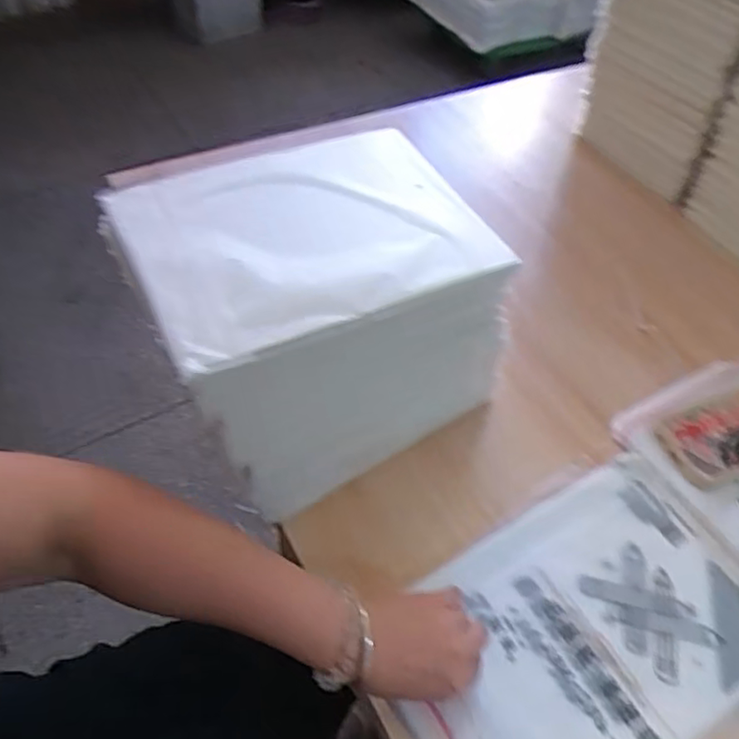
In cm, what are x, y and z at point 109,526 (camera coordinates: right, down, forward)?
(-15.4, 9.3, 37.8)

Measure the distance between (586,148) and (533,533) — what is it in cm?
64.0

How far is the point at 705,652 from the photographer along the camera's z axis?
1.713 feet

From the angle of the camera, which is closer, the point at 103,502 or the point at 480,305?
the point at 103,502

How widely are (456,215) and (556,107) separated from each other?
2.157 ft

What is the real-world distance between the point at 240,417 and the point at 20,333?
4.170ft

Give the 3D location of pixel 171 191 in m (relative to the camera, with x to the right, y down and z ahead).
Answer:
(-0.144, -0.129, 0.465)

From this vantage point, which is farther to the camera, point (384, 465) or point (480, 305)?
point (384, 465)

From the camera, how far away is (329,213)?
18.69 inches

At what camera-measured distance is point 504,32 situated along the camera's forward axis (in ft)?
8.423

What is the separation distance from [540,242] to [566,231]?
5.3cm

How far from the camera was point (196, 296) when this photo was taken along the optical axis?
408 mm

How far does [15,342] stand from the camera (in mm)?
1470

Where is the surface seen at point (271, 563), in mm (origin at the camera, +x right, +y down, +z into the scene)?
(-63, 123, 407)

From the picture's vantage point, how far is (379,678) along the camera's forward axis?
42.4cm

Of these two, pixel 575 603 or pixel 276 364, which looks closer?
pixel 276 364

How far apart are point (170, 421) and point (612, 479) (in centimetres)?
115.5

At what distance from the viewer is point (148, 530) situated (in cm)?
38.5

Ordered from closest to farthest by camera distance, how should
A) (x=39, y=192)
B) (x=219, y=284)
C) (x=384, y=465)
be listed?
1. (x=219, y=284)
2. (x=384, y=465)
3. (x=39, y=192)

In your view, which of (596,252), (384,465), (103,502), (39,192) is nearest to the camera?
(103,502)

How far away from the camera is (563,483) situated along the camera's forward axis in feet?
2.009

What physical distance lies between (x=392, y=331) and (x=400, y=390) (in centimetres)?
8.6

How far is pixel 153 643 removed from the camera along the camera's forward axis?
556 millimetres
